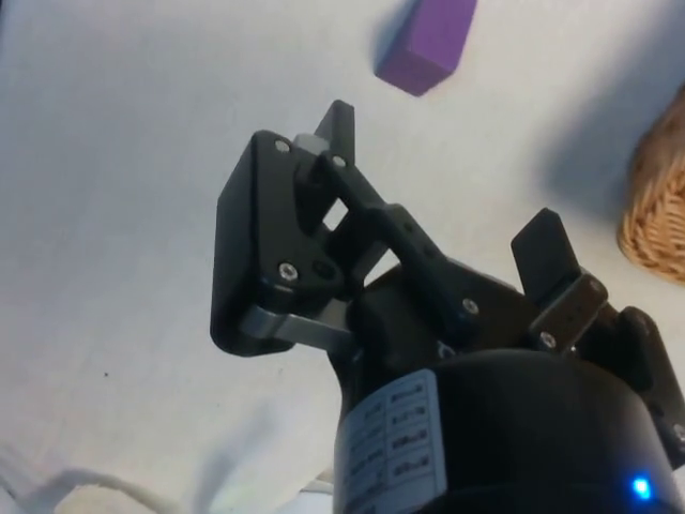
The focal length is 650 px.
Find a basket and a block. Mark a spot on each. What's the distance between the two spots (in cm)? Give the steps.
Basket: pixel (653, 225), depth ≈ 37.3 cm
Block: pixel (424, 54), depth ≈ 32.3 cm
Difference across the image ≈ 15.8 cm
Depth difference = 37.3 - 32.3 = 5.0 cm
Straight-line distance = √(difference across the image² + depth difference²) = √(15.8² + 5.0²) = 16.6 cm
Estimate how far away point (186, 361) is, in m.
0.487
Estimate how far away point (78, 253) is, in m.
0.422
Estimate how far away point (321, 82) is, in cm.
35.9
